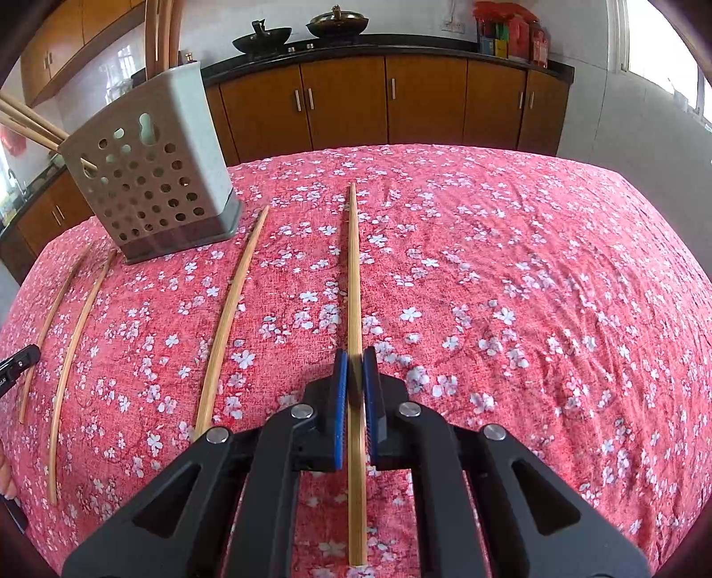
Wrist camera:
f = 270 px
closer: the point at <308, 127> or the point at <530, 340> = The point at <530, 340>.
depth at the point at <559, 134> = 45.8 in.
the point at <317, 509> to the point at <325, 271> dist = 5.2 in.
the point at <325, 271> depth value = 6.7 in.
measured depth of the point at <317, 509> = 3.3 in.
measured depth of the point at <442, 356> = 5.0 in.
